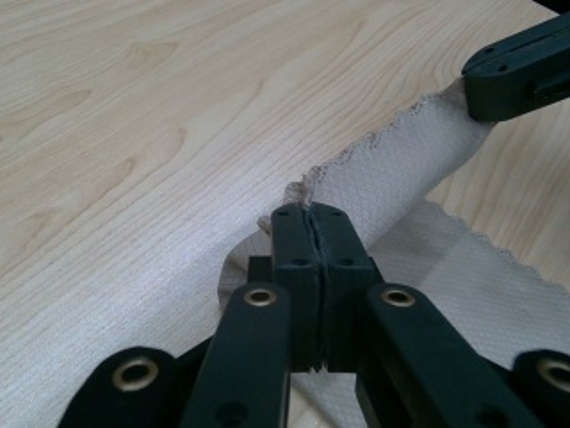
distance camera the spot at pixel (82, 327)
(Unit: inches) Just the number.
6.0

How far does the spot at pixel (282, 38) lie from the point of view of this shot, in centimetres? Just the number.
27.4

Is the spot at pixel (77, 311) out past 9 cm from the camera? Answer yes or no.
yes

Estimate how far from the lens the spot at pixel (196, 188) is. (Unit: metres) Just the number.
0.196

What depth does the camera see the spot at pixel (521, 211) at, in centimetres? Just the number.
22.3

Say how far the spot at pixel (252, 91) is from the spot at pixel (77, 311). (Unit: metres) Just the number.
0.158

